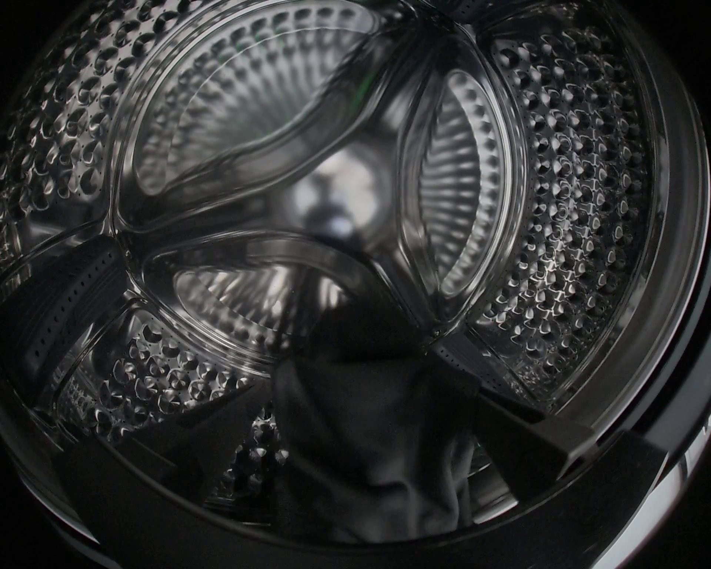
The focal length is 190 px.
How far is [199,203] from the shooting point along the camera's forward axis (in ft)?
0.448

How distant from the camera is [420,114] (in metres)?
0.133

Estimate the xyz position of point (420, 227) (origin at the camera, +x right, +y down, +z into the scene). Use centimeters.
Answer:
(6.8, -5.9, 18.9)

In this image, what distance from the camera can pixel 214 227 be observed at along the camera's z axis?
14.8cm

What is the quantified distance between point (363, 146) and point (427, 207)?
0.097 m

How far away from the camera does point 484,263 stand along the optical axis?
266 millimetres

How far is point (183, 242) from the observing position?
0.151 metres

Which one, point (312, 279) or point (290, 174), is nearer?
point (290, 174)

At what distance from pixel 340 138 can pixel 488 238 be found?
0.818 feet

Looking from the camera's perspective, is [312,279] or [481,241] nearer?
[312,279]

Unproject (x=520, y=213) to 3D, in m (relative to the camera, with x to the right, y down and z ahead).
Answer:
(0.237, -0.102, 0.211)

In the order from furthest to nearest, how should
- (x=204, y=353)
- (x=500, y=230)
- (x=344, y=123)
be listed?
(x=500, y=230), (x=204, y=353), (x=344, y=123)

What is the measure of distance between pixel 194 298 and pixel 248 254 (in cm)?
10.0

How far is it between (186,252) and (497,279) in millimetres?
403

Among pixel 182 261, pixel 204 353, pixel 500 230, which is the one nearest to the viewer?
pixel 182 261

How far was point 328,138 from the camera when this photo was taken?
12.5 centimetres

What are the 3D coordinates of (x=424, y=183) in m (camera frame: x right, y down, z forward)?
(0.071, -0.102, 0.176)

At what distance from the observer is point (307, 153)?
0.420 feet

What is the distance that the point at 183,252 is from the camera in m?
0.156

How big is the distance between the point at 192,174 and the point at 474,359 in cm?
38.2

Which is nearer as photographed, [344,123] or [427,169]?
[344,123]

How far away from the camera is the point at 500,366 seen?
209 millimetres

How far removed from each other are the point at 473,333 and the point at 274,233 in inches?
11.82
